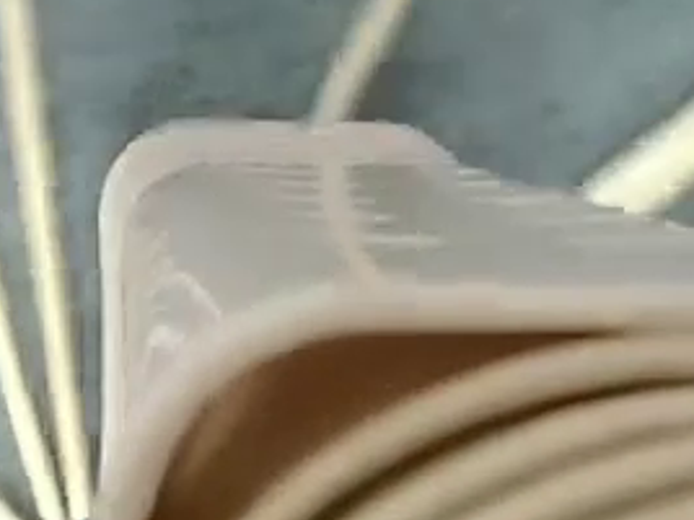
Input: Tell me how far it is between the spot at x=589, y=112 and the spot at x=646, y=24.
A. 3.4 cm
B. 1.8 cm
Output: B.
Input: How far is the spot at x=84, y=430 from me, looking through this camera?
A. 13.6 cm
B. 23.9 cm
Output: B.
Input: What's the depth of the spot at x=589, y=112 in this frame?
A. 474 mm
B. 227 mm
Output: B.
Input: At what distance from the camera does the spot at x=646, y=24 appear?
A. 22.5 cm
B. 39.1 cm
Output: A.
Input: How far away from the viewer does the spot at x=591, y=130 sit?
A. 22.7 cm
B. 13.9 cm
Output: A.
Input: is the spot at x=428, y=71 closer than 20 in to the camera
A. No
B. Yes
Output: B.
